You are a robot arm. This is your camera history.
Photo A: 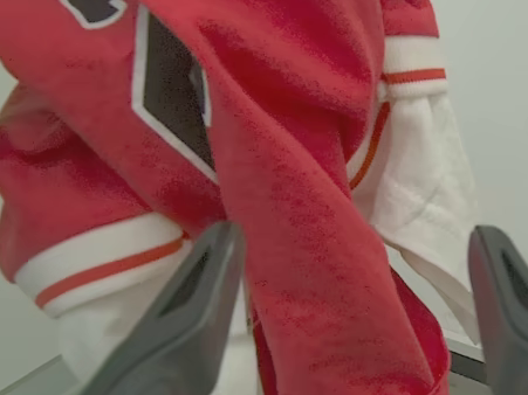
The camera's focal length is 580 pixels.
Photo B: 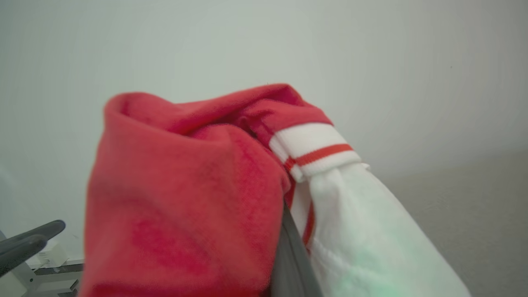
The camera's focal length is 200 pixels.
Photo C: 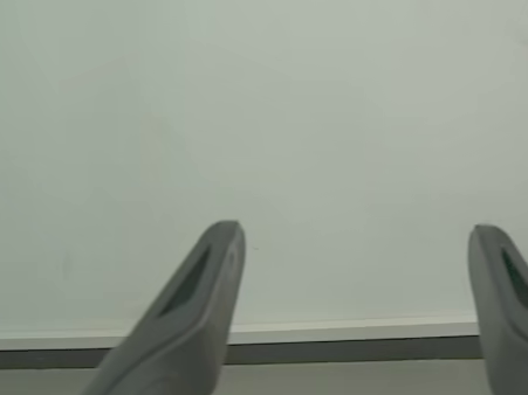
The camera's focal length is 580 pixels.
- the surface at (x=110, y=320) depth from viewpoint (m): 0.884
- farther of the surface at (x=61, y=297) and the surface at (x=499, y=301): surface at (x=61, y=297)
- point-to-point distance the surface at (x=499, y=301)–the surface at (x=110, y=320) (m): 0.858
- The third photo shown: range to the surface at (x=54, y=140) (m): 0.763
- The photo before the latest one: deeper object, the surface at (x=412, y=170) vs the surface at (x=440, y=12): surface at (x=412, y=170)
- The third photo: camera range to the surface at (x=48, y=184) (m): 0.796
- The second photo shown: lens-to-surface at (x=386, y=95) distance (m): 0.577
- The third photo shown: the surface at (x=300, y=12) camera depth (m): 0.609
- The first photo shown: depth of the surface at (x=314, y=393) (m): 0.150
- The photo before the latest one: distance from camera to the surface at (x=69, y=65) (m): 0.556
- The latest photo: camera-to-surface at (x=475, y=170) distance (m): 0.634
